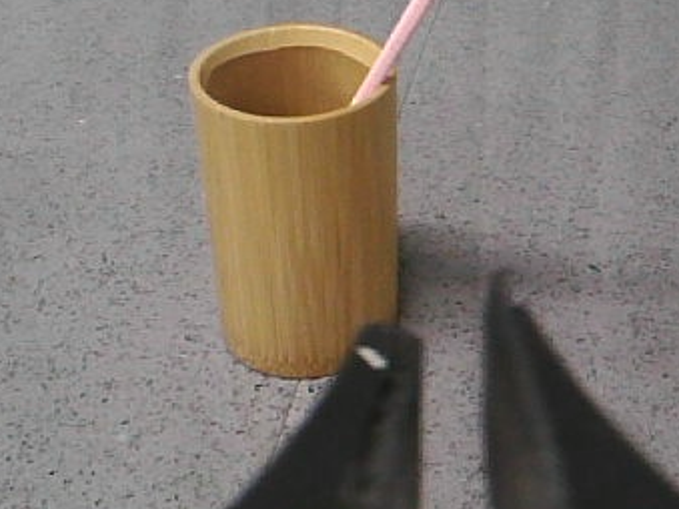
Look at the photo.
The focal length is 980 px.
Query: distance from camera to the bamboo cylinder?
A) 9.9 inches B) 14.3 inches C) 20.8 inches
Result: B
Query: Relative to the gripper, how far over to the left or right is the bamboo cylinder?
A) right 2.1 inches B) left 2.1 inches
Result: B
